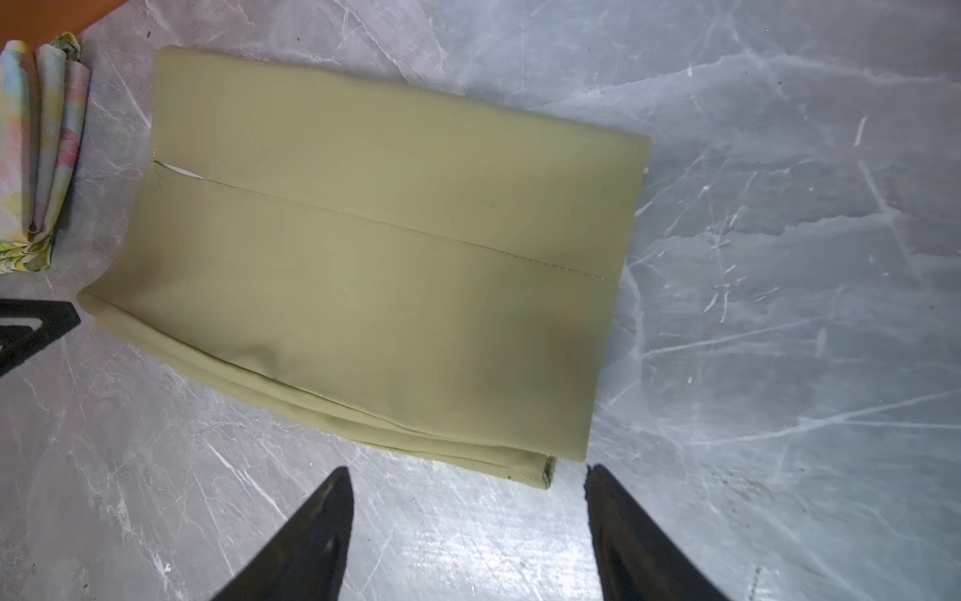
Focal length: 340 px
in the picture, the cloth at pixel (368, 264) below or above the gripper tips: above
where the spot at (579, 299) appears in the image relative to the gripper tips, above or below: above
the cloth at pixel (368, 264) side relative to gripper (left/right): left
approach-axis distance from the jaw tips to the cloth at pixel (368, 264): 12.3 cm
